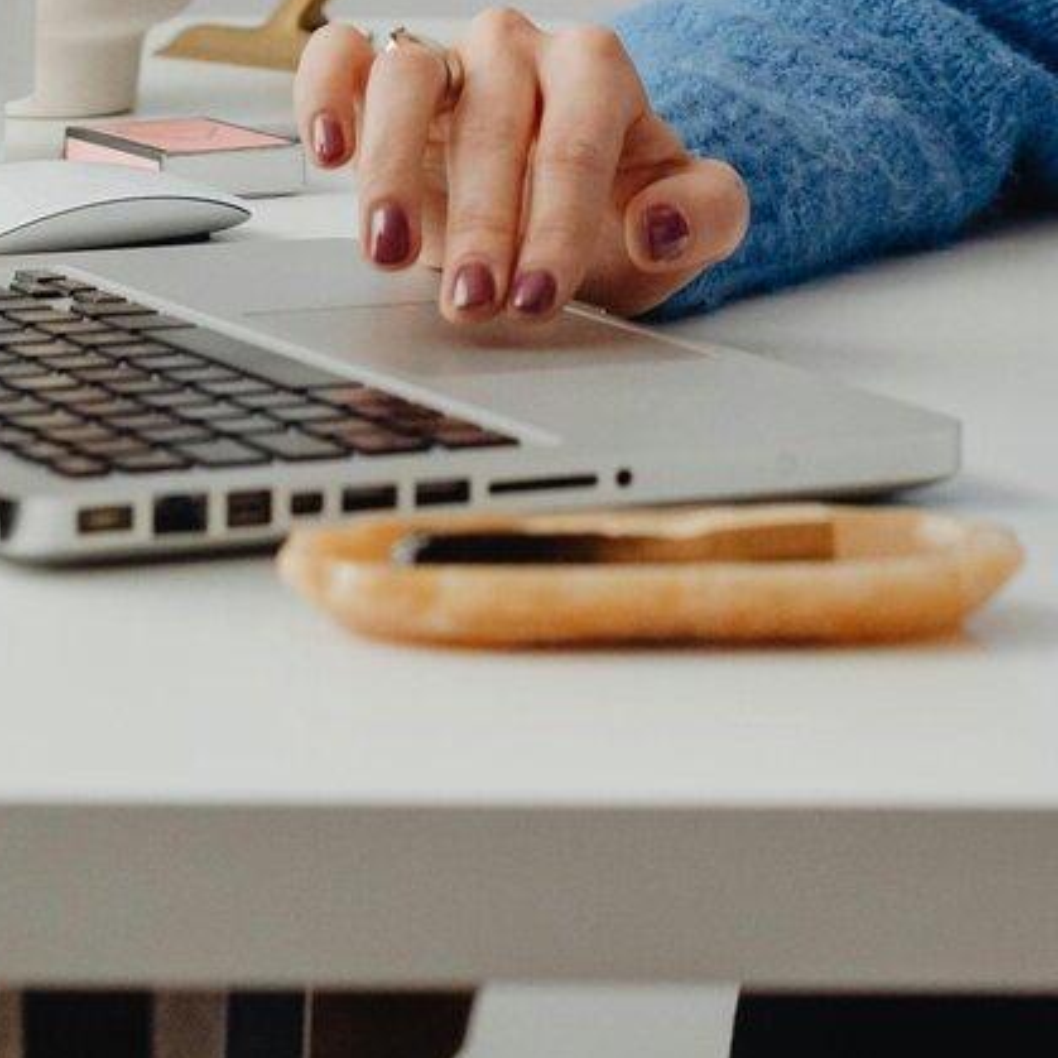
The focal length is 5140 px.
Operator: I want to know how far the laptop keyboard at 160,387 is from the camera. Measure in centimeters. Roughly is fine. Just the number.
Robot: 111
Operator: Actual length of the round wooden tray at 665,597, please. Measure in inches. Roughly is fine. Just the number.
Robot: 5
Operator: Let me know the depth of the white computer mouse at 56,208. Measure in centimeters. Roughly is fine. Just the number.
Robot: 132
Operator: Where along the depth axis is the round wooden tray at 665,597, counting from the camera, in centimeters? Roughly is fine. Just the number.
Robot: 98
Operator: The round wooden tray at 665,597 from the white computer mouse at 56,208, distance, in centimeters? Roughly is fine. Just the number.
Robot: 36
